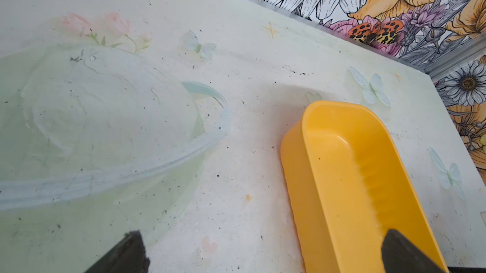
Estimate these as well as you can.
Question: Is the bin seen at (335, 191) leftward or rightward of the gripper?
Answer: right

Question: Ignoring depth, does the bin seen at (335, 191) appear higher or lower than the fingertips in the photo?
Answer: higher

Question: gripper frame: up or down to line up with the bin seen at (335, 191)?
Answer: down

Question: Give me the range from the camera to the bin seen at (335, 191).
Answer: 330 millimetres

